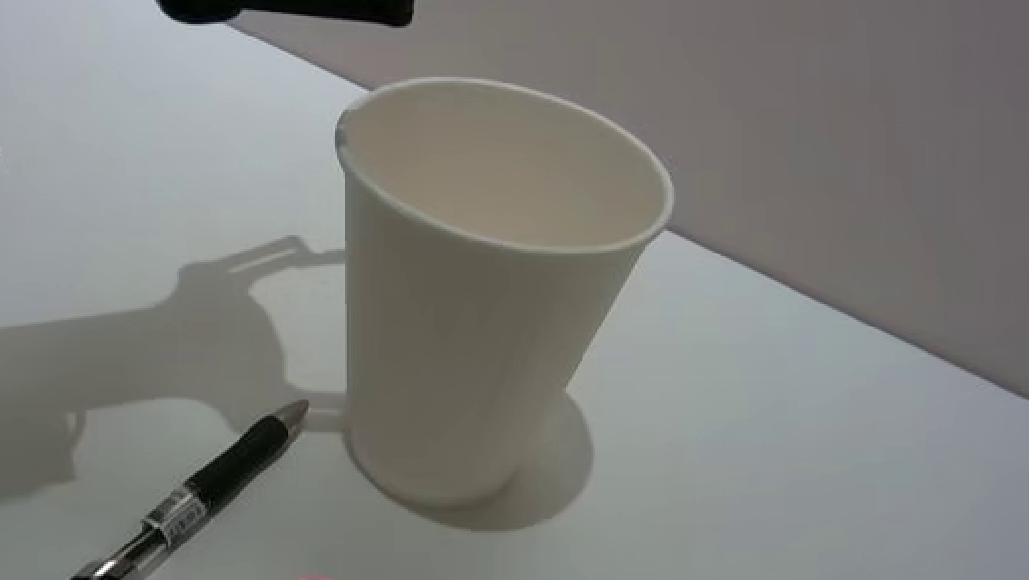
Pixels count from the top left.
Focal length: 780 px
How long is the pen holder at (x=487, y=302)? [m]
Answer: approx. 0.122 m
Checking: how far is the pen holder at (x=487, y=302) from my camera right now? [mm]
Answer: approx. 180 mm
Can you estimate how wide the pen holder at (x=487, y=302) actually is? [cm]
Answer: approx. 7.4 cm
